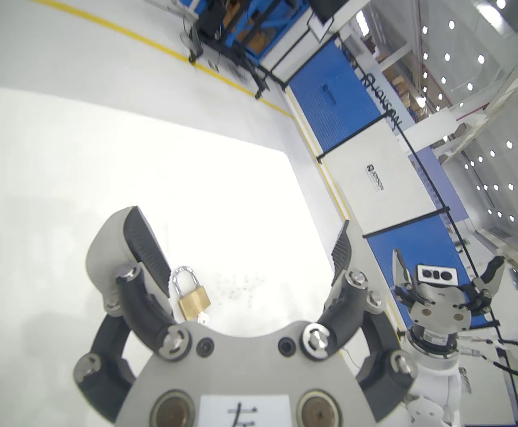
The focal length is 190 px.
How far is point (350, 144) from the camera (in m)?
2.740
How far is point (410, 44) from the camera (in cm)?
412.4
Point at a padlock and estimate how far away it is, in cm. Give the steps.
Pixel: (193, 304)
Edges: (179, 267), (199, 315)
Span in the image = √((199 − 179)² + (315 − 267)²) = 52 px
Real span ≈ 7.9 cm
Distance from the camera = focal length × real span ÷ span in the image = 190 × 7.9 ÷ 52 = 28.9 cm
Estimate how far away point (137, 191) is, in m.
0.303
